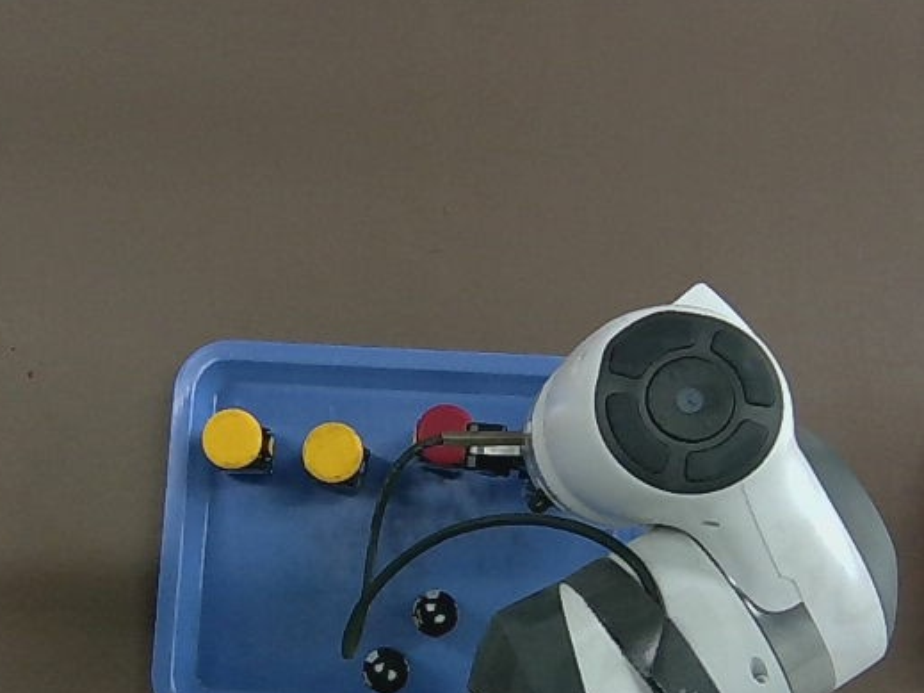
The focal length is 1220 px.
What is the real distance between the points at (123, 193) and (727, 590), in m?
0.587
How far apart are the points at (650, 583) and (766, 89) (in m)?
0.545
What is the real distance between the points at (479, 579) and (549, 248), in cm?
24.4
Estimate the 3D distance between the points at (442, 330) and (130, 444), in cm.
23.5
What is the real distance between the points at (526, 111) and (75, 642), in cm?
49.6
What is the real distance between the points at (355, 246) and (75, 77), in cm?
24.0
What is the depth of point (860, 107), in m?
0.885
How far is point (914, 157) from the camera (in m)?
0.884
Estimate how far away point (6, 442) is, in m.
0.863
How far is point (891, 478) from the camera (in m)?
0.853
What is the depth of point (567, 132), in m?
0.885
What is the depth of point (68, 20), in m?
0.889
